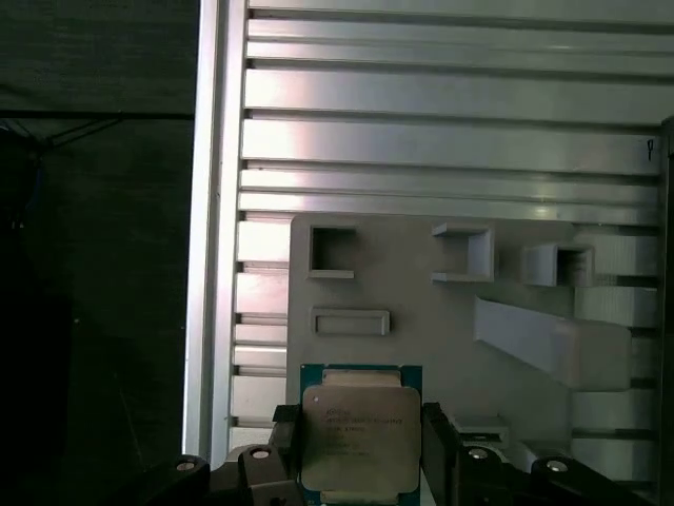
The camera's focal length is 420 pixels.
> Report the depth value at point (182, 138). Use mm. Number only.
1183
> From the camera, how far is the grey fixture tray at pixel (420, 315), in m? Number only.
0.316
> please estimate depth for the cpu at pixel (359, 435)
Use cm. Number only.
14.9
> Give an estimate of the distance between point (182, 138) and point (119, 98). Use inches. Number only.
8.7
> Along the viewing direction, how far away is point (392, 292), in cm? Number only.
31.7
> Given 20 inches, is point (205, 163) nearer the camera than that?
Yes
